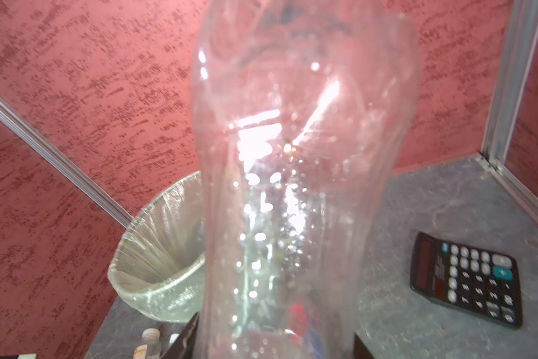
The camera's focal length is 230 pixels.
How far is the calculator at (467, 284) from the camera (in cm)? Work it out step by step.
Physical span ≈ 11.5 cm
Edges: (461, 310), (478, 248)
Apparent span = √((478 - 461)² + (310 - 248)²) = 64 px
Distance = focal length × physical span / apparent span = 230 × 11.5 / 64 = 41.3 cm
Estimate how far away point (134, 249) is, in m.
0.431
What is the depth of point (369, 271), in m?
0.483
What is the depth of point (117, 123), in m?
0.644
